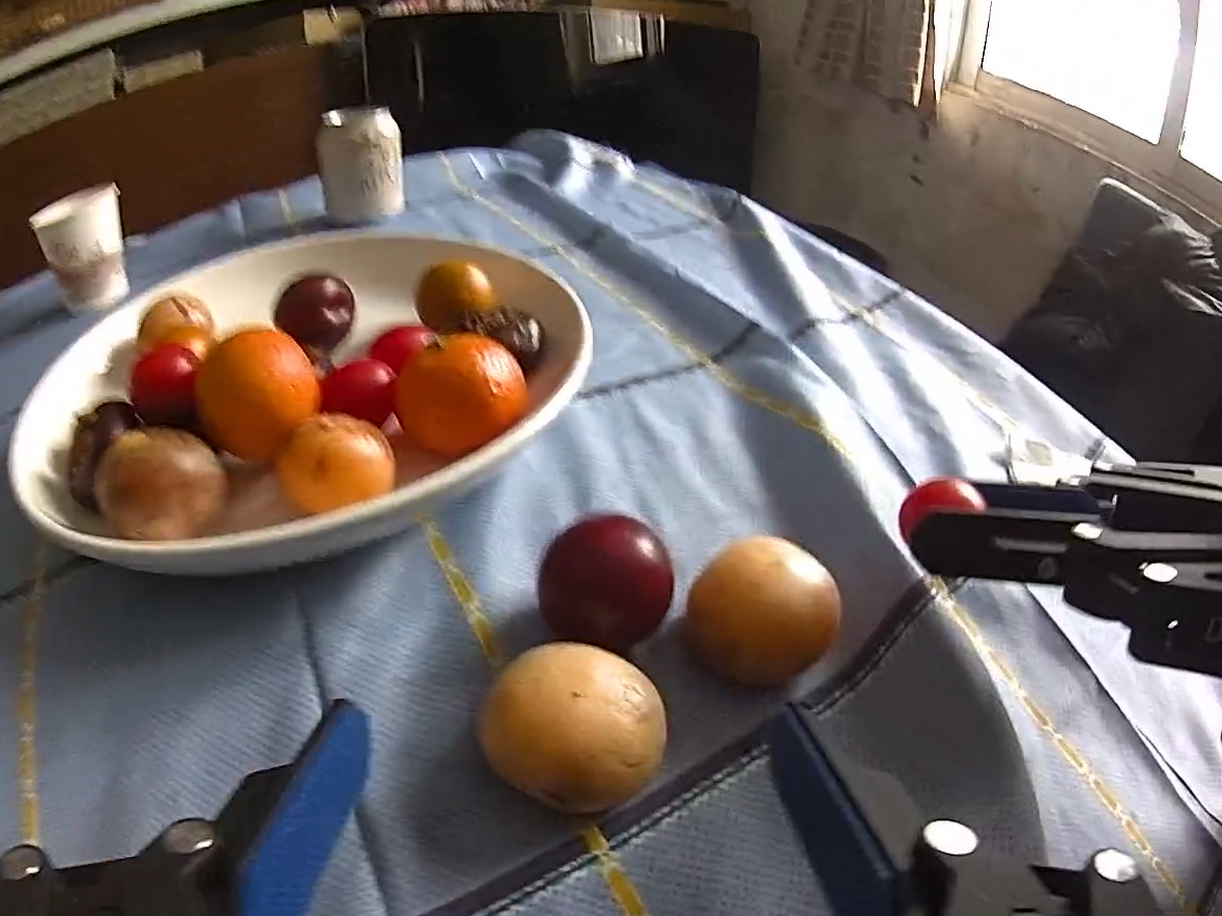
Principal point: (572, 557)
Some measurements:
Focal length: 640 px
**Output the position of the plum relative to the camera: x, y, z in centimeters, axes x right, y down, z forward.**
(1.0, 0.9, 16.8)

